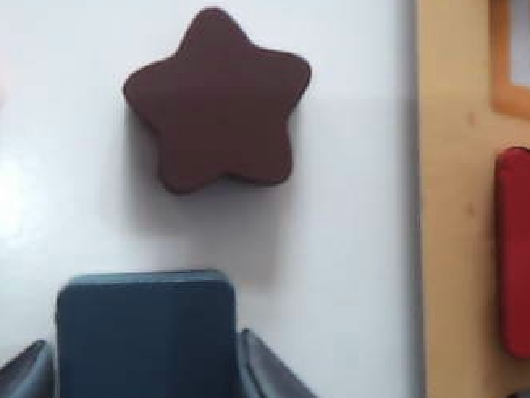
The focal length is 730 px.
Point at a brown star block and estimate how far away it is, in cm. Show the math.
Pixel: (215, 102)
Opposite edges: (143, 68), (291, 157)
Apparent span = sqrt((291 - 143)**2 + (157 - 68)**2) = 173 px
Actual span ~ 3.2 cm
Depth = focal length * actual span / apparent span = 730 * 3.2 / 173 = 13.5 cm
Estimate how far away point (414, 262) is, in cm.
14.5
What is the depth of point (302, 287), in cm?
14.9
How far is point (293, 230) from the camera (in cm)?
14.8
